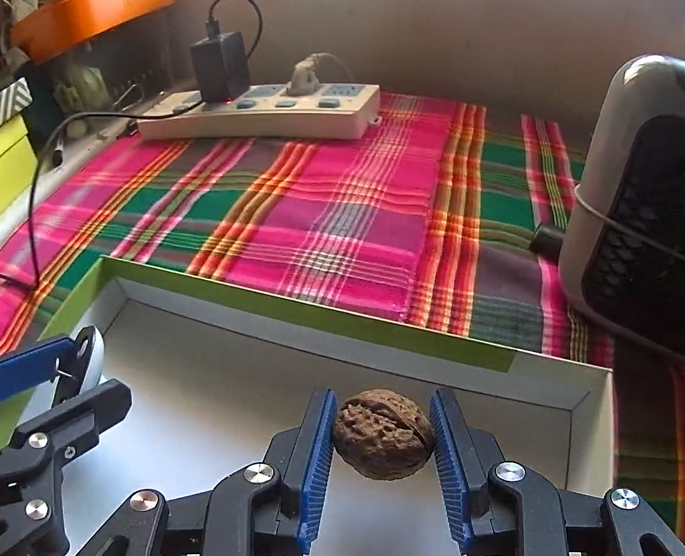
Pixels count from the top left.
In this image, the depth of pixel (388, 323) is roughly 5 inches.
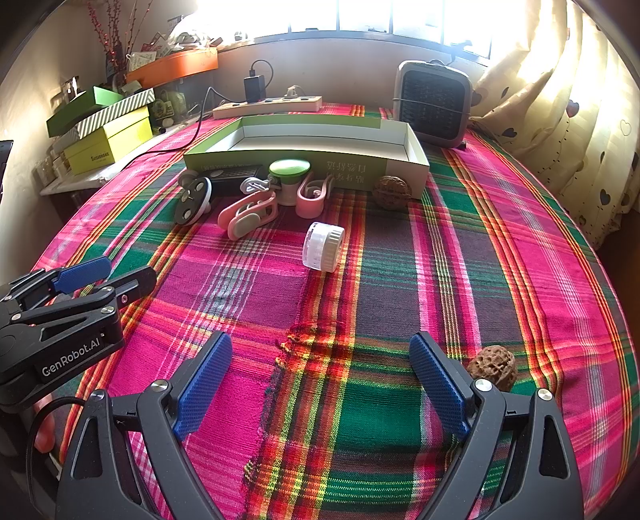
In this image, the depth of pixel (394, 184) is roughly 7 inches.
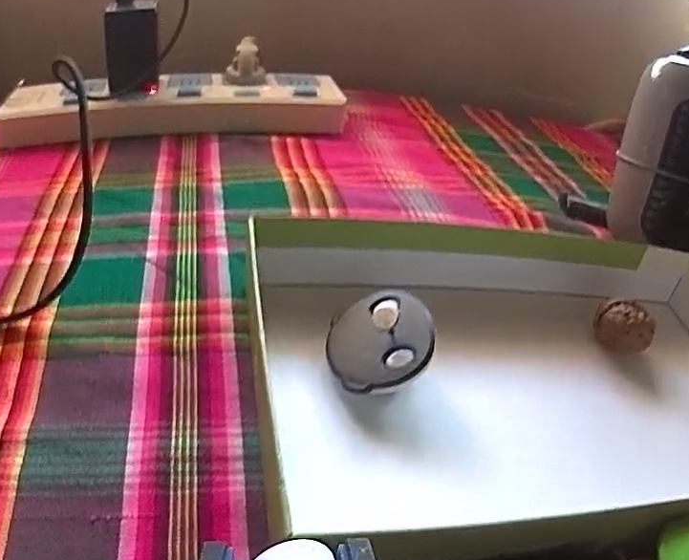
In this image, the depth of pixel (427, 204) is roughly 14 inches.
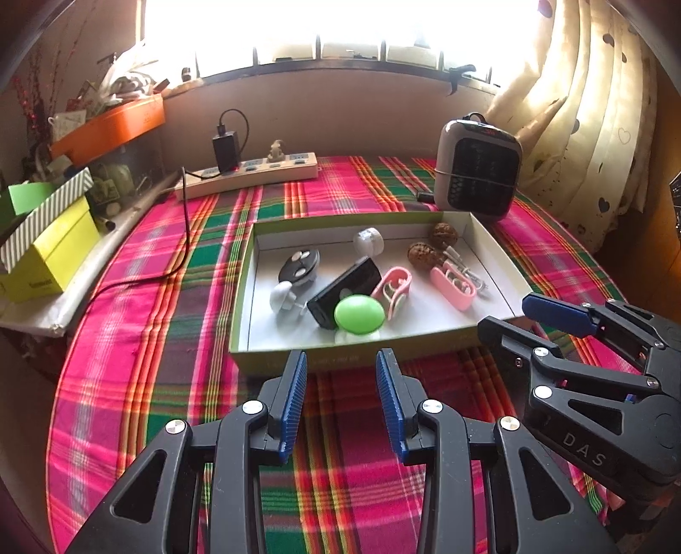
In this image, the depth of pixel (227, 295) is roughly 9 inches.
